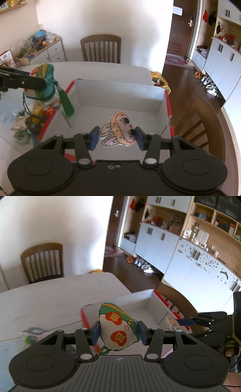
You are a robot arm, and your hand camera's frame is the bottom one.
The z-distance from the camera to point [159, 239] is 1.895 meters.
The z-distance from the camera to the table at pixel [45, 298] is 0.424 meters.
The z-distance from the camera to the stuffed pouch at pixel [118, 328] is 0.136 meters.
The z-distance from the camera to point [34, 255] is 0.822 meters.
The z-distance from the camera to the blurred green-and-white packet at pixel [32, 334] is 0.242 meters.
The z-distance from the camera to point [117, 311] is 0.156 meters.
